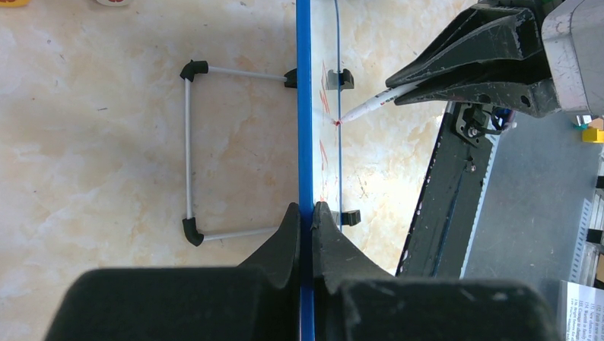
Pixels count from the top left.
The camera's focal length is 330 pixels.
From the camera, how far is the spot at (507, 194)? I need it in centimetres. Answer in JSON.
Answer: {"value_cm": 53.3}
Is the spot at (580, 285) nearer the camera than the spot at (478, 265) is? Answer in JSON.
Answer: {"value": false}
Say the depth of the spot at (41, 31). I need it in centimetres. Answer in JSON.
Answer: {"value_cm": 23.6}
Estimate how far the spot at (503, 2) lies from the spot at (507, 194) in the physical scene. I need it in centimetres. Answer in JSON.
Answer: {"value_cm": 44.0}
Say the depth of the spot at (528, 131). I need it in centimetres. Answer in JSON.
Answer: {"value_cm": 56.5}
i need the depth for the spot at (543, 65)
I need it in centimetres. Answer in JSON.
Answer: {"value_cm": 16.7}
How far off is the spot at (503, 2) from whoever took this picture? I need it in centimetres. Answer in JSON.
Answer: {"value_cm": 18.0}
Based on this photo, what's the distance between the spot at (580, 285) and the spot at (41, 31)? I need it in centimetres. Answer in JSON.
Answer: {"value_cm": 89.9}
